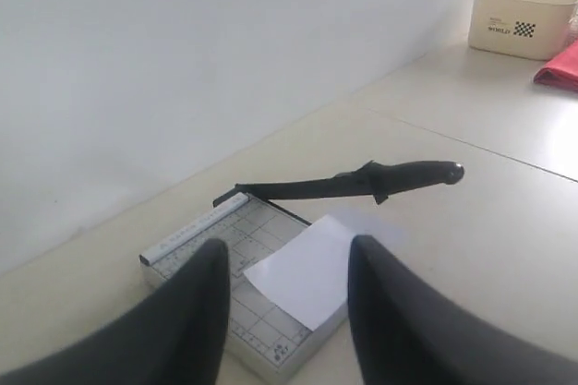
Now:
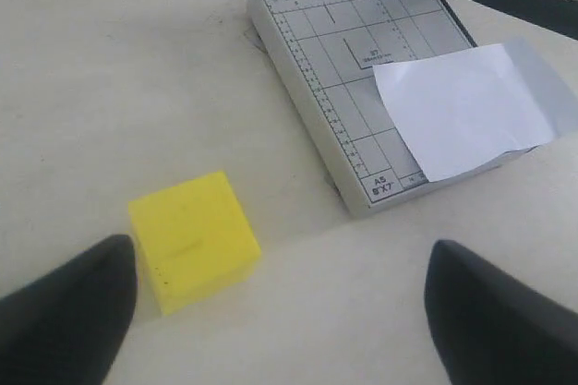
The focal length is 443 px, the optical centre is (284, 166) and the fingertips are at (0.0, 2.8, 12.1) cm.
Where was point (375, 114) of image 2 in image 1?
[258, 303]
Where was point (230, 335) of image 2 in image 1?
out of view
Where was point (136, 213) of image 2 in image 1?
out of view
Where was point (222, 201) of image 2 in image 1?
out of view
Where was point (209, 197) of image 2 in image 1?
out of view
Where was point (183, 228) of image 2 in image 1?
out of view
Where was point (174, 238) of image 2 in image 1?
out of view
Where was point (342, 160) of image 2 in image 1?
[245, 347]
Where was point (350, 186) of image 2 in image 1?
[259, 364]
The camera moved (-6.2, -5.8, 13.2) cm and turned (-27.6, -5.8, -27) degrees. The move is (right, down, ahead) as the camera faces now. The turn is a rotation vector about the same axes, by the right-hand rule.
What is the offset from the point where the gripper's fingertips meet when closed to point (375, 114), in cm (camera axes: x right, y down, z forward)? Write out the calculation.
Same point in image 1: (258, 303)
Lens distortion: small
With the camera's turn undone = (258, 303) rotated by (27.6, 5.8, 27) degrees = (294, 76)
Disparity in x = 294 − 375 = -81 px
Pixels from centre = 294 − 284 = 10 px
Depth = (focal length × move right − pixels from centre × move ahead) ÷ disparity = (443 × (-6.2) − 10 × 13.2) ÷ (-81) = (-2746.6 − 132) ÷ (-81) = -2878.6 ÷ (-81) = 35.5 cm
Right of the camera = (x − centre x) × depth ÷ focal length = (375 − 284) × 35.5 ÷ 443 = 7.3 cm
Down from the camera = (y − centre y) × depth ÷ focal length = (114 − 166) × 35.5 ÷ 443 = -4.2 cm
Offset = (right, down, depth) − fingertips = (7.3, -4.2, 35.5) − (0.0, 2.8, 12.1) = (7.3, -7.0, 23.4) cm
Between the fingers? no
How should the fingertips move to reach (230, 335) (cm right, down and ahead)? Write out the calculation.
Same point in image 1: out of view, so can't triangulate
Depth ≈ 29.7 cm
Right of the camera = (x − centre x) × depth ÷ focal length = (230 − 284) × 29.7 ÷ 443 = -3.6 cm
Down from the camera = (y − centre y) × depth ÷ focal length = (335 − 166) × 29.7 ÷ 443 = 11.3 cm
Offset = (right, down, depth) − fingertips = (-3.6, 11.3, 29.7) − (0.0, 2.8, 12.1) = (-3.6, 8.5, 17.6) cm
Between the fingers? no
